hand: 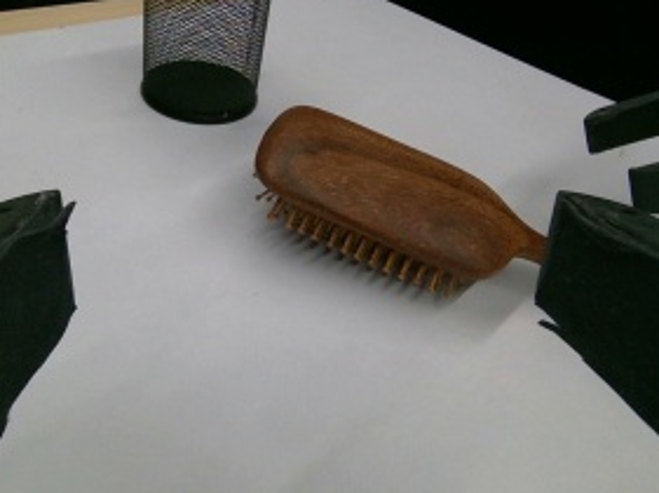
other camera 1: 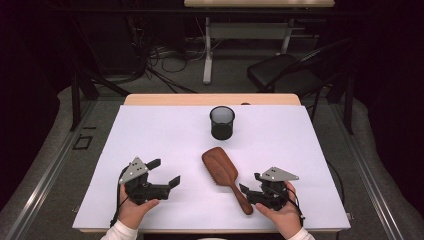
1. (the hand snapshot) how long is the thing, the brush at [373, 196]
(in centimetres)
13.0 cm
